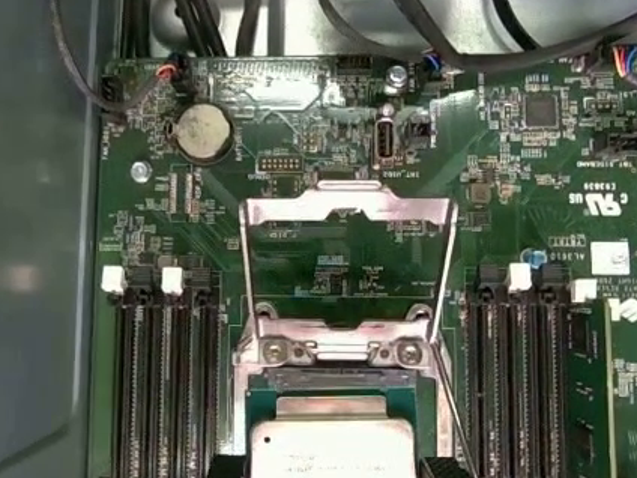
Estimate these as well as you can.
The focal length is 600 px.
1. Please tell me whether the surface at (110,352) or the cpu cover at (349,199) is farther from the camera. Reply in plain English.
Of the pair the surface at (110,352) and the cpu cover at (349,199), the one farther out is the surface at (110,352).
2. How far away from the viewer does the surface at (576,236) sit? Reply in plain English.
The image puts the surface at (576,236) at a depth of 215 mm.
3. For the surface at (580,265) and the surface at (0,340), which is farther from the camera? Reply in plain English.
Of the surface at (580,265) and the surface at (0,340), the one with the larger depth is the surface at (580,265).
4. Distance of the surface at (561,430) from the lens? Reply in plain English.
The camera is separated from the surface at (561,430) by 205 mm.
